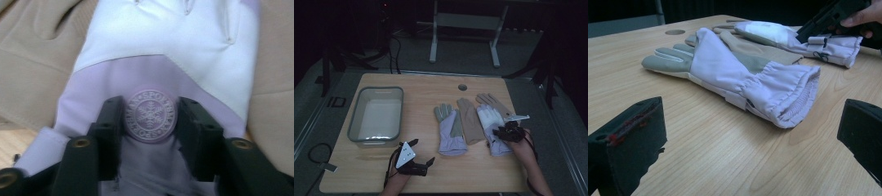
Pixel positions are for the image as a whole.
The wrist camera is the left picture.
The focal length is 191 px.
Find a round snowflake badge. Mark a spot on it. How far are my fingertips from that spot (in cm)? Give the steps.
Where the fingertips would meet: pixel (145, 115), depth ≈ 11.2 cm
Round snowflake badge: pixel (149, 115), depth ≈ 9.8 cm
Forward = object depth − fingertip depth = 9.8 − 11.2 = -1.4 cm
Right of the fingertips ≈ 0.1 cm
Down from the fingertips ≈ -0.1 cm
Straight-line distance = √(forward² + right² + down²) = √((-1.4)² + 0.1² + (-0.1)²) = 1.4 cm
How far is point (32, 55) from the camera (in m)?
0.139
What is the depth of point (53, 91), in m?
0.129
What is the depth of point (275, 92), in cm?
12.0
